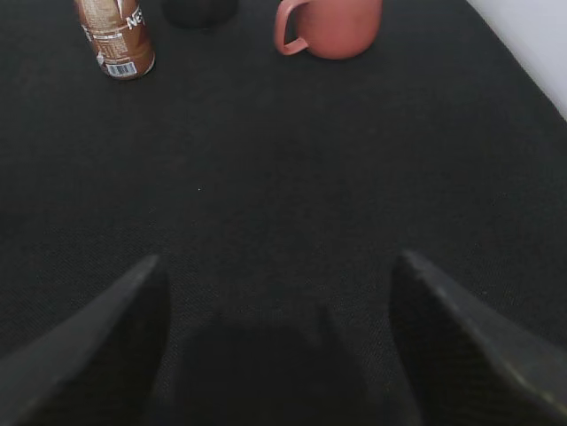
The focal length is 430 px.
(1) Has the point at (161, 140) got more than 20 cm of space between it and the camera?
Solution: yes
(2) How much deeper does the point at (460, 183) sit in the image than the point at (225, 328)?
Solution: 6.1 cm
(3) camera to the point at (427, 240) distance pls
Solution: 28.8 cm
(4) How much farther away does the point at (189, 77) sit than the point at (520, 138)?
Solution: 6.5 cm
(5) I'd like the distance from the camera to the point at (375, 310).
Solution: 25.9 cm
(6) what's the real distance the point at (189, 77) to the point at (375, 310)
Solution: 27.2 cm
